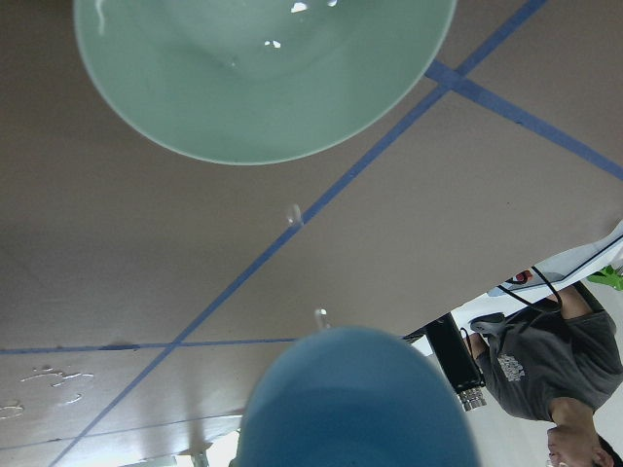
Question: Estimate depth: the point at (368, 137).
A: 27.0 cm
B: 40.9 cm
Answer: A

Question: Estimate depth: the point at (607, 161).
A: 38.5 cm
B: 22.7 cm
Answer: A

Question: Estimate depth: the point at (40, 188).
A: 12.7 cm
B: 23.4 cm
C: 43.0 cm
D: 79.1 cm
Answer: B

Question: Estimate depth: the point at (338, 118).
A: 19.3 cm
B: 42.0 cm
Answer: A

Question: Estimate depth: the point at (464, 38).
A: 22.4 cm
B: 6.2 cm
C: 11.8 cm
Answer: A

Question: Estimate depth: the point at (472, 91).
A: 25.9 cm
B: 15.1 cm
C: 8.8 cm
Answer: A

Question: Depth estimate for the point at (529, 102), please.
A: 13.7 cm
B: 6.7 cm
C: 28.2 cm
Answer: C

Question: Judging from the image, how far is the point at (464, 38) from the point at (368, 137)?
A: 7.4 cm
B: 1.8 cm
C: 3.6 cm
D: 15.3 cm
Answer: A

